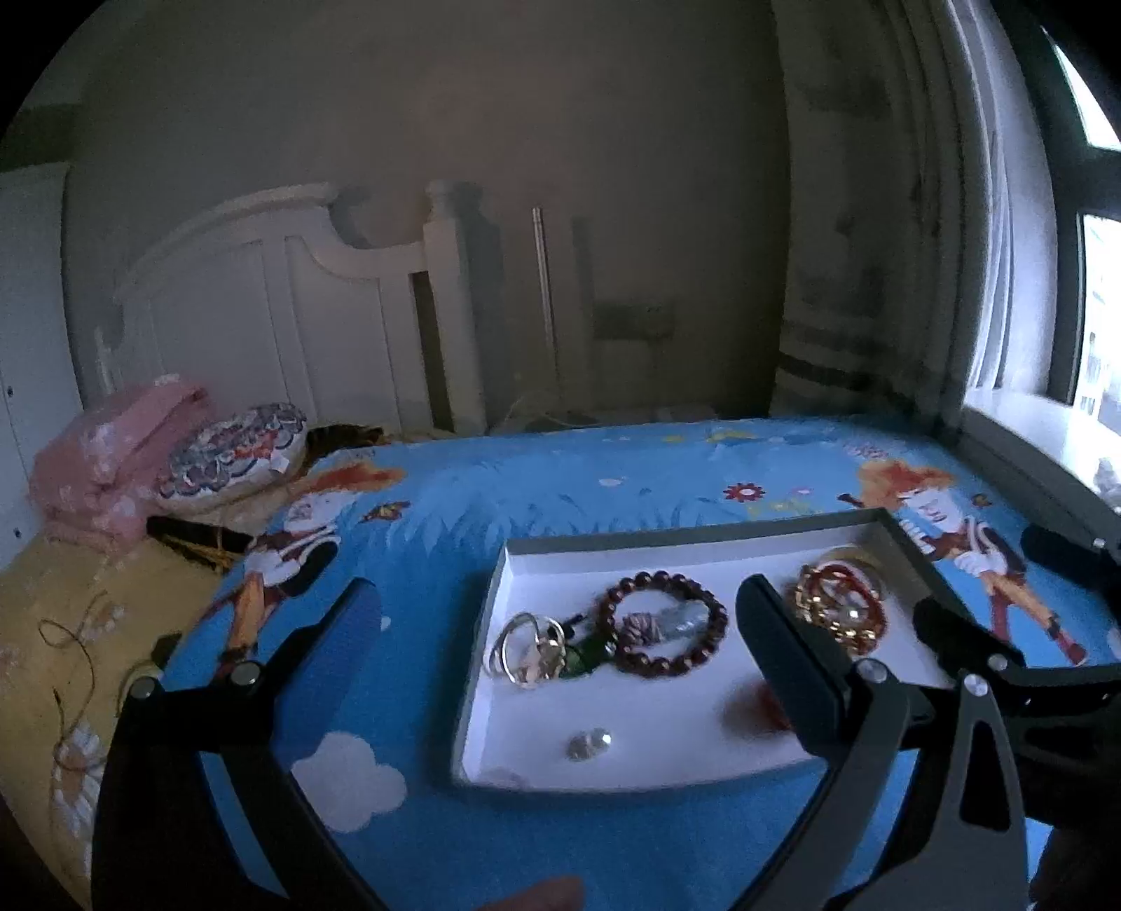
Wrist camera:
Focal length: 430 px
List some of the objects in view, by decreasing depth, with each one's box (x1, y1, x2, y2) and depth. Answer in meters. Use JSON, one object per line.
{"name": "white wooden headboard", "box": [96, 181, 486, 434], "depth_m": 0.839}
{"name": "patterned pillow", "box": [156, 403, 308, 516], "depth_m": 0.596}
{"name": "silver bangle", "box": [488, 612, 567, 689], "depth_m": 0.227}
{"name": "dark red bead bracelet", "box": [597, 570, 729, 678], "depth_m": 0.218}
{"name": "white tray", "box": [452, 510, 965, 792], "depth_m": 0.187}

